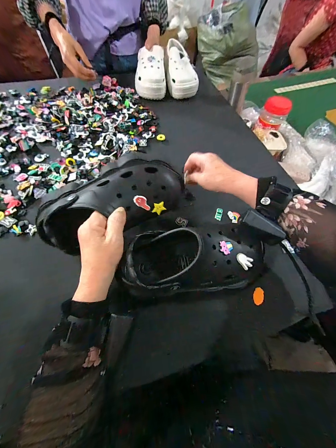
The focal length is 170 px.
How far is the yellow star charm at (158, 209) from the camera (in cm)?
30.4
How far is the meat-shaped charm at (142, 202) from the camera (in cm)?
28.9
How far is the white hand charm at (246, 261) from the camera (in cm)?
27.7
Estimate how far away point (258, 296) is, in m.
0.317
